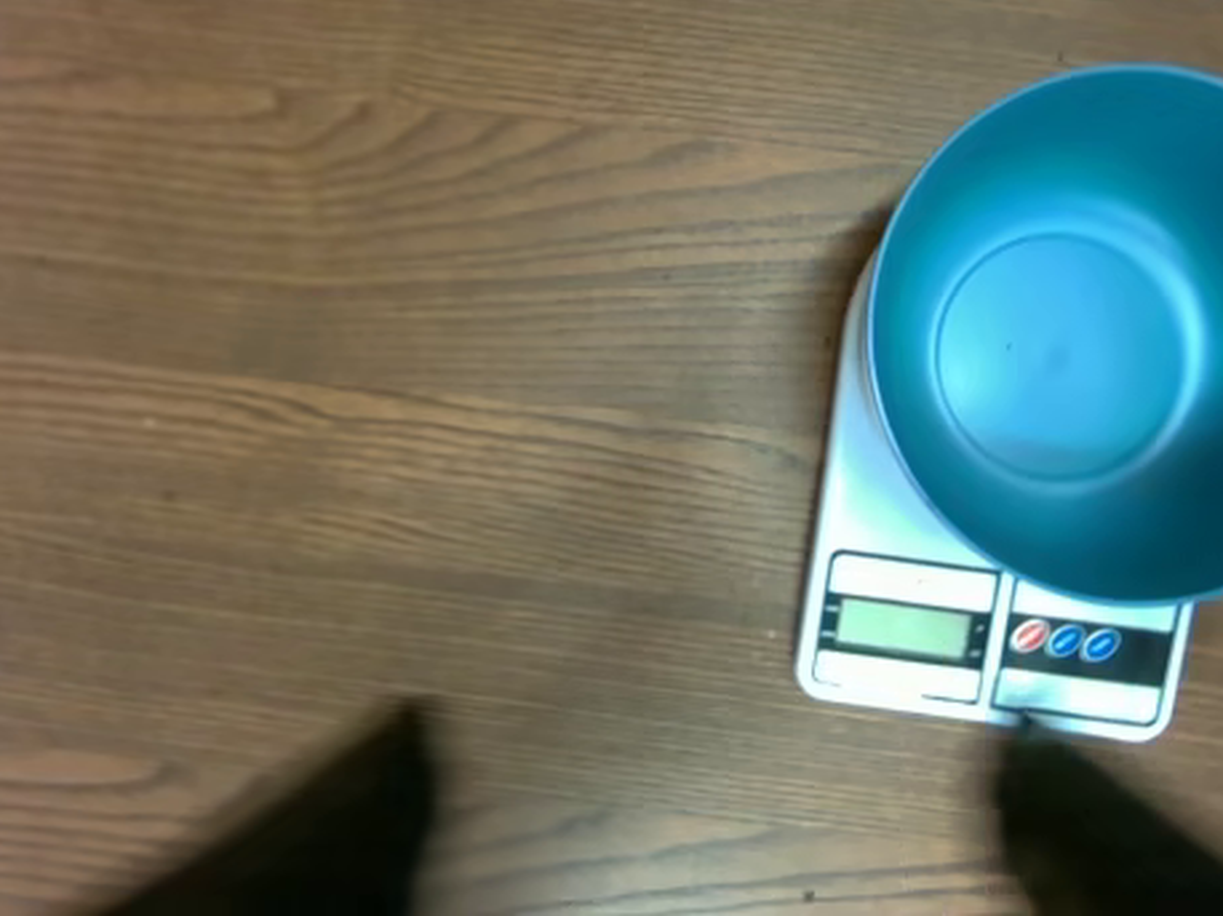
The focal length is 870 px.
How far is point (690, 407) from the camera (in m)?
0.36
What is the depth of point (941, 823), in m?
0.36
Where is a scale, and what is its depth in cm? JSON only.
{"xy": [933, 636], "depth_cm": 34.6}
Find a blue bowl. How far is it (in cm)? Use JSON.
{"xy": [1136, 329], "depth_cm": 32.7}
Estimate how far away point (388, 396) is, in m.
0.36
